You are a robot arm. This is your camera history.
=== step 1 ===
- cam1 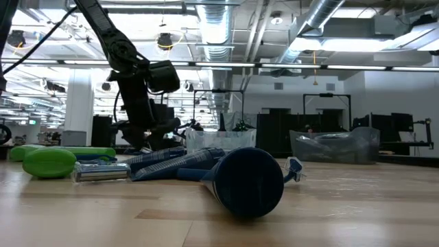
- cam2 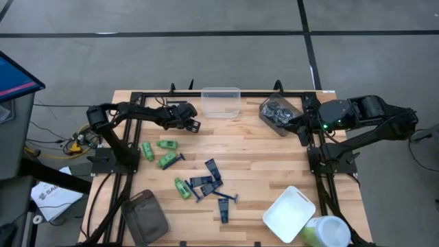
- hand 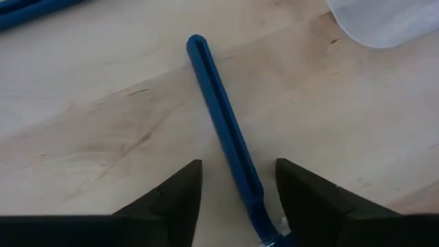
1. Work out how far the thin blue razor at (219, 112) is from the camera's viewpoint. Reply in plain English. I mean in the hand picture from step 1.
111 millimeters from the camera.
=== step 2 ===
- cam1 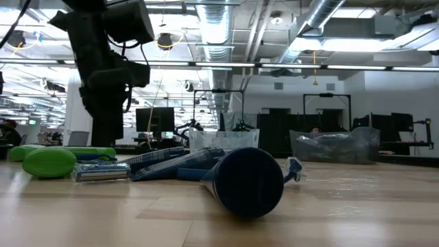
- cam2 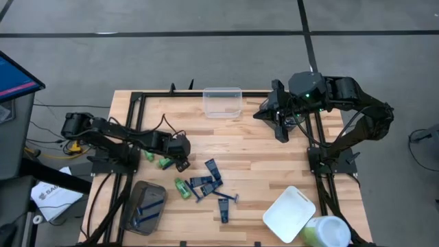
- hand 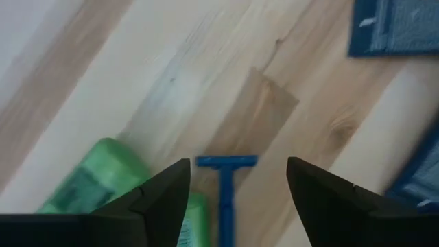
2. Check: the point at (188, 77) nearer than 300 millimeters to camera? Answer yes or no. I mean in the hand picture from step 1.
yes
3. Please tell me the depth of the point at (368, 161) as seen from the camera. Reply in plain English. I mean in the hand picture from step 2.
152 millimeters from the camera.
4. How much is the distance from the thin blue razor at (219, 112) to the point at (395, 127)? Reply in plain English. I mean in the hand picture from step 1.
The distance is about 91 millimeters.
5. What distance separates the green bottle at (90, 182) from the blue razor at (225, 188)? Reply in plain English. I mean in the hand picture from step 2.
Around 80 millimeters.
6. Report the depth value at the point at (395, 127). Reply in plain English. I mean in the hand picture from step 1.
113 millimeters.
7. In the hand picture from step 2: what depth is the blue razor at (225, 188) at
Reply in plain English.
It's about 143 millimeters away.
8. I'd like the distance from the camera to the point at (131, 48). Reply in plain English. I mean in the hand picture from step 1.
Roughly 115 millimeters from the viewpoint.
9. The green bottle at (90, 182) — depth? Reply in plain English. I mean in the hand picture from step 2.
It's 126 millimeters away.
